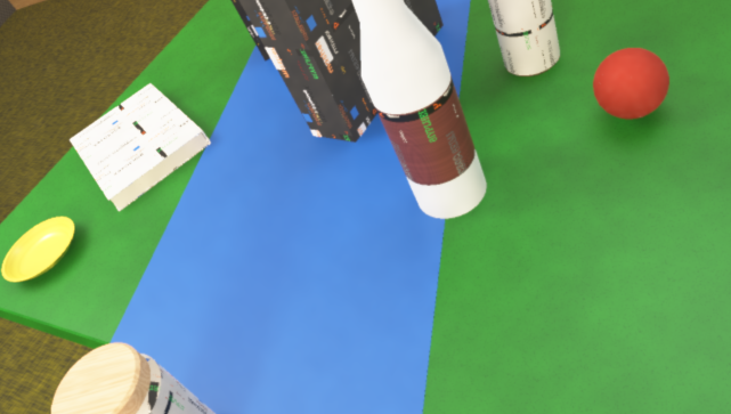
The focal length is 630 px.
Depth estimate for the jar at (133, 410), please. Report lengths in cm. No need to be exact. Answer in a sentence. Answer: From the viewpoint of this photo, the jar at (133, 410) is 37 cm away.
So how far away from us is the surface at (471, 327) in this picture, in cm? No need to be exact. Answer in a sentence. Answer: The distance from the camera to the surface at (471, 327) comes out to 45 cm.
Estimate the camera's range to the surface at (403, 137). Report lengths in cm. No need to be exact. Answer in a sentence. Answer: From the lens, the surface at (403, 137) is about 46 cm away.
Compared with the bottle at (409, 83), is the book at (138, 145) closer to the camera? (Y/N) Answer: N
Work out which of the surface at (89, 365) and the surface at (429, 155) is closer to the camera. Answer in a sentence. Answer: The nearer to the camera, of the surface at (89, 365) and the surface at (429, 155), is the surface at (89, 365).
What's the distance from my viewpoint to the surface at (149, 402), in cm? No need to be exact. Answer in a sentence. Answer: The range from the camera to the surface at (149, 402) is 38 cm.
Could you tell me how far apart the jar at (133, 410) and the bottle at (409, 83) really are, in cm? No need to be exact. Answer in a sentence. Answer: distance from the jar at (133, 410) to the bottle at (409, 83) is roughly 26 cm
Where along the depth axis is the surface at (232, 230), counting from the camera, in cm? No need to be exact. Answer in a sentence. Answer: The range from the camera to the surface at (232, 230) is 61 cm.
